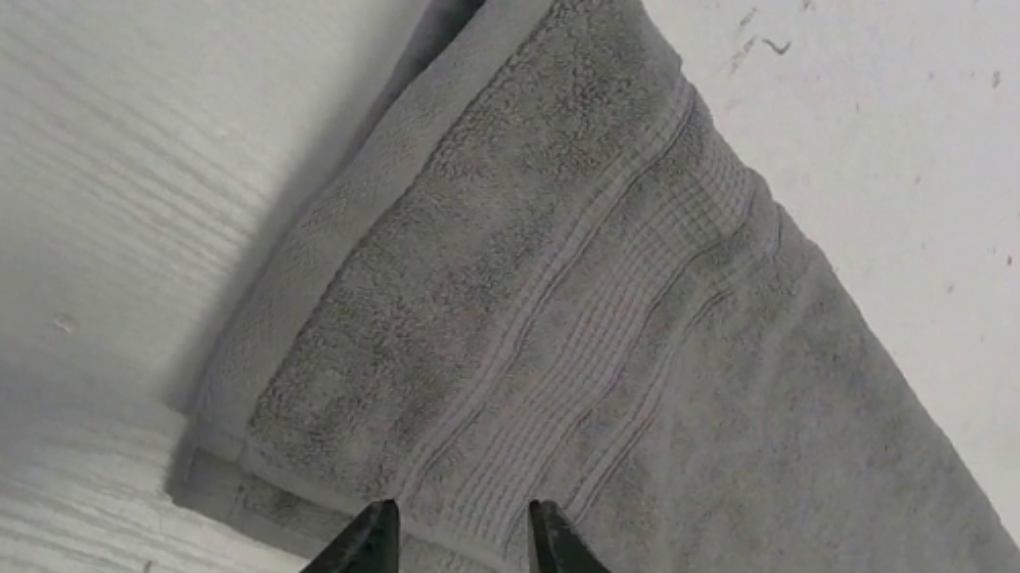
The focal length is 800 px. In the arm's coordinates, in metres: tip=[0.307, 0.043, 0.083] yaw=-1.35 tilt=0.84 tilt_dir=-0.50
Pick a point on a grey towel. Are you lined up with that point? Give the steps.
Grey towel: pixel (544, 293)
Spot straight below the gripper: (309, 415)
Error right in the image ≈ 0.072 m
Error up in the image ≈ 0.026 m
Image right, in the arm's axes = (cos(yaw), sin(yaw)) = (cos(-1.35), sin(-1.35)) = (0.219, -0.976)
Image up, in the arm's axes = (-sin(yaw), cos(yaw)) = (0.976, 0.219)
Move = error right × image right + error up × image up = 0.072 × (0.219, -0.976) + 0.026 × (0.976, 0.219) = (0.041, -0.065) m
New position = tip + move = (0.307, 0.043) + (0.041, -0.065) = (0.348, -0.022) m
Length of the move = √(0.041² + (-0.065)²) = 0.077 m
Lined up (within 0.02 m)? 0.077 ≥ 0.02, so no
